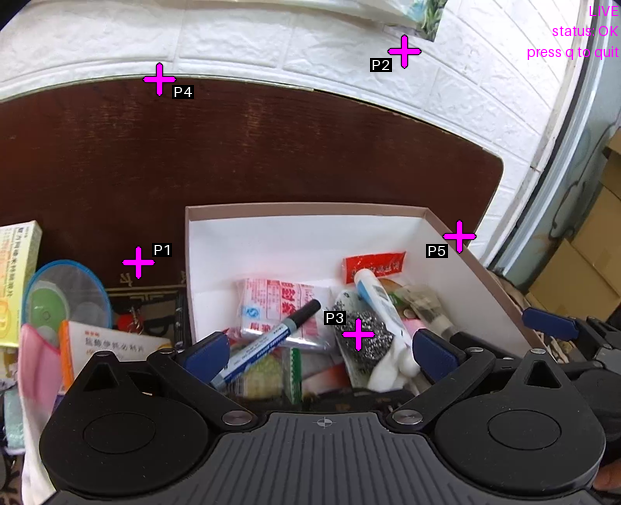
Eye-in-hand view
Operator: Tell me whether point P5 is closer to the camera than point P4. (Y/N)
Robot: N
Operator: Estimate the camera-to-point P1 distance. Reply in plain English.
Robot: The camera is 26.3 cm from point P1.
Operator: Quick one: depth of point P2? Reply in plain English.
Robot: 25.7 cm, roughly.
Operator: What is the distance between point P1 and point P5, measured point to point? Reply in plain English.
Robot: Straight line: 47.7 cm.
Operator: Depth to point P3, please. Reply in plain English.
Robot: About 24.6 cm from the camera.
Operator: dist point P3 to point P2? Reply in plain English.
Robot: roughly 31.1 cm
